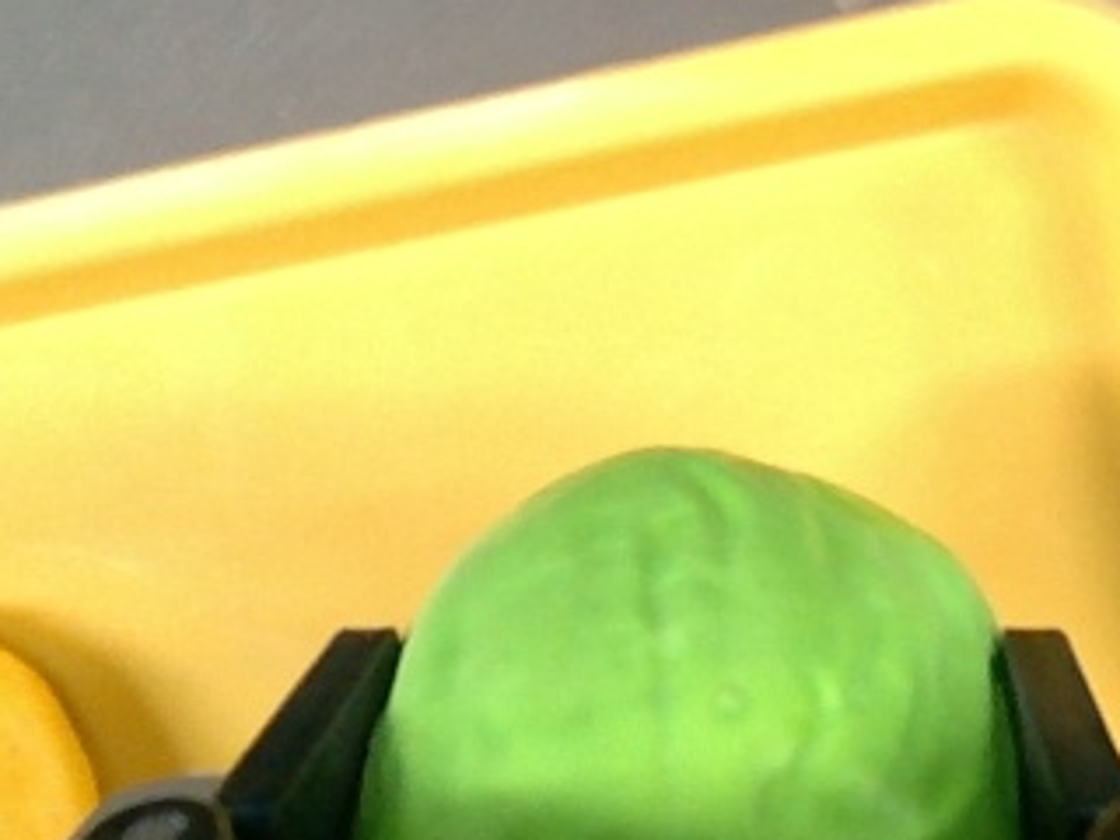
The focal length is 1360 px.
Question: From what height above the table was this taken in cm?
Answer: The camera is at 27.5 cm.

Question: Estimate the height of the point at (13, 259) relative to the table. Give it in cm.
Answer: It's 2.8 cm up.

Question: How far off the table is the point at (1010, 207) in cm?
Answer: It's 0.0 cm up.

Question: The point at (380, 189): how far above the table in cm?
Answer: It's 3.0 cm up.

